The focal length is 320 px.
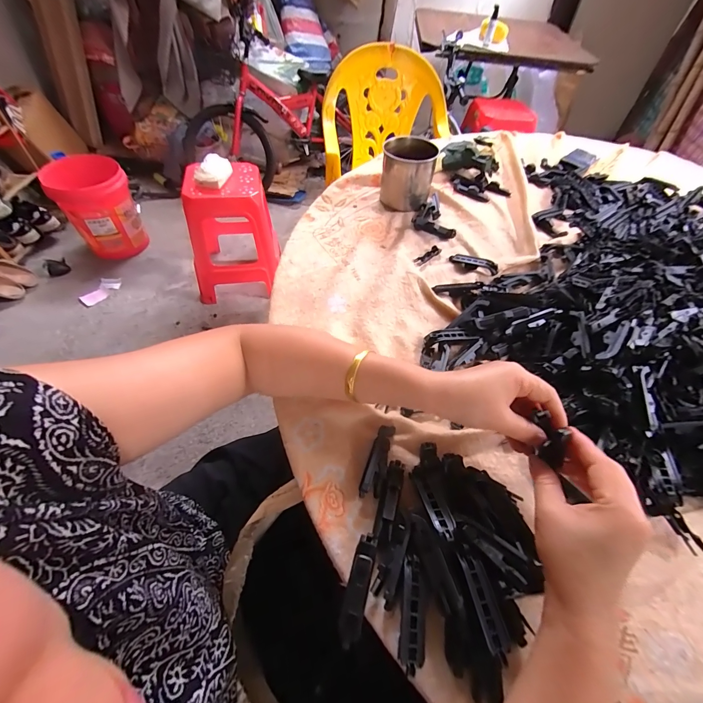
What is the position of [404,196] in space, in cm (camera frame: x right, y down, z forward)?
(9.3, -27.2, 56.7)

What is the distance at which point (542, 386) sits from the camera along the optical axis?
0.279 m

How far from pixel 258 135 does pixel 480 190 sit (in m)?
1.581

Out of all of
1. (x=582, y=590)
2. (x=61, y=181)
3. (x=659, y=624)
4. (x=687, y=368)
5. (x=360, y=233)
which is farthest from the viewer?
(x=61, y=181)

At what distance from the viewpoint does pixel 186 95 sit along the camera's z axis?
1693 mm

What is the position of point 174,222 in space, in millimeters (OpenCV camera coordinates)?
(-1012, -735, 1840)

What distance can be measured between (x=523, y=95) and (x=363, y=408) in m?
2.782

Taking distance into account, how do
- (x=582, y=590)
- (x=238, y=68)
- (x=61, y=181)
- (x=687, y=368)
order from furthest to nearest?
(x=238, y=68) → (x=61, y=181) → (x=687, y=368) → (x=582, y=590)

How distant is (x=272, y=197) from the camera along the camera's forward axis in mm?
1872

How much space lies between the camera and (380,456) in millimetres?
325

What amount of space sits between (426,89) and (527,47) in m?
0.724

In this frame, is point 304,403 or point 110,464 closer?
point 110,464

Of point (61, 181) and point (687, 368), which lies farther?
point (61, 181)

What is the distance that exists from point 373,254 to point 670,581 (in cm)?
48.3

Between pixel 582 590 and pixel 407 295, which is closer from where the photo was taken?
pixel 582 590

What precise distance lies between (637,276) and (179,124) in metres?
2.106

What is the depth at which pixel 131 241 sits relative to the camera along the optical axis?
1.472m

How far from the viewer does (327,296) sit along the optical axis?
17.82 inches

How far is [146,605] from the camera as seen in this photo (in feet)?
0.733

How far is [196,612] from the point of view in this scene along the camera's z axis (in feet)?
0.875

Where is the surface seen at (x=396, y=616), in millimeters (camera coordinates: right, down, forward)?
(36, 214, 260)

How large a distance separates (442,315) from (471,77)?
2.527 metres

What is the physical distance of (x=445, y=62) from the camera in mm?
1629
